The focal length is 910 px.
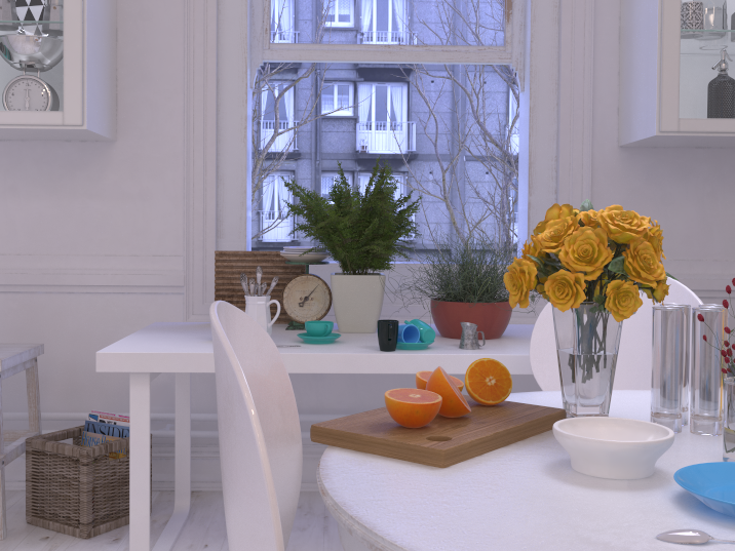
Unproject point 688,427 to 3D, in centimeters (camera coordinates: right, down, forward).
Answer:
(49, 23, 141)

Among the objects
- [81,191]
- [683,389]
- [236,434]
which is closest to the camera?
[236,434]

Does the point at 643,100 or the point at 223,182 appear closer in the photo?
the point at 643,100

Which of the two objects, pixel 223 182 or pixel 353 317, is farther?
pixel 223 182

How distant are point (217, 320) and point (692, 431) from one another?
2.56 feet

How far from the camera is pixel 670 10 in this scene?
2.87 m

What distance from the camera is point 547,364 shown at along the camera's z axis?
82.8 inches

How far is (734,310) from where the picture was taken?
3.33 meters

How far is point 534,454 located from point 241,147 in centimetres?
226

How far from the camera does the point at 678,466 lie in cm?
117

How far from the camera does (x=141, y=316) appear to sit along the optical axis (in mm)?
3252

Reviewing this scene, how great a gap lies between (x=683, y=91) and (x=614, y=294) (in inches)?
71.7

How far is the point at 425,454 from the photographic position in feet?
3.80

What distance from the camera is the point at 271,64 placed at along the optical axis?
21.4 ft

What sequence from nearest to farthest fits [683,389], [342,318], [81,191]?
[683,389], [342,318], [81,191]

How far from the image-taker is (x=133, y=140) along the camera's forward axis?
3220 millimetres

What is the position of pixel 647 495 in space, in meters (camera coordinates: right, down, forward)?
(0.32, 0.25, 1.04)

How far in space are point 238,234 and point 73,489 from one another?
1.05 m

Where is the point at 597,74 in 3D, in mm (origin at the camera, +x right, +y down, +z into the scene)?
(826, -722, 3266)

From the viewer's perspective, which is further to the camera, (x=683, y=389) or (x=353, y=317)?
(x=353, y=317)

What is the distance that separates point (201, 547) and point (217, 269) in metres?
0.86

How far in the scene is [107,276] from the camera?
3218 mm

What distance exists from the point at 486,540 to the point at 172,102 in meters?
2.62
